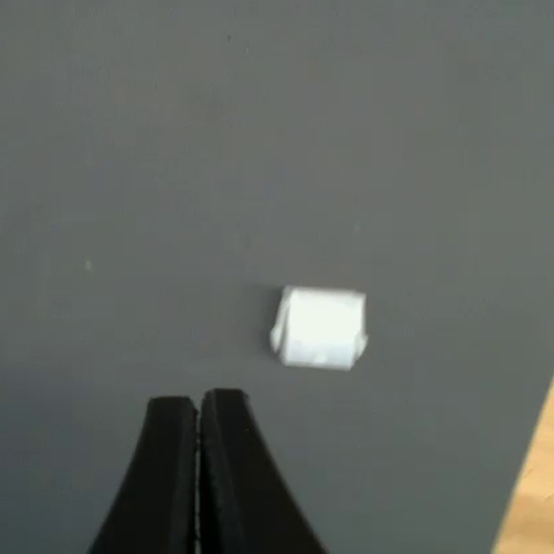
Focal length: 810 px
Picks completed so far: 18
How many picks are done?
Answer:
18 picks have been completed so far.
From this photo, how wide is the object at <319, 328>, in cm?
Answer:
Roughly 2.9 cm.
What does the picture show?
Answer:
A blurry view from above of a closed black gripper near a small white object lying on a dark grey surface.
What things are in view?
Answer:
A small white object, a dark grey surface, black gripper fingers and a bit of a light wood-coloured surface.
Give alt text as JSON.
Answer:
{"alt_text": "A small white object on a dark grey surface, with black gripper fingers at the bottom edge."}
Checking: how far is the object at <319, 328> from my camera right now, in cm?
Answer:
Roughly 26.5 cm.
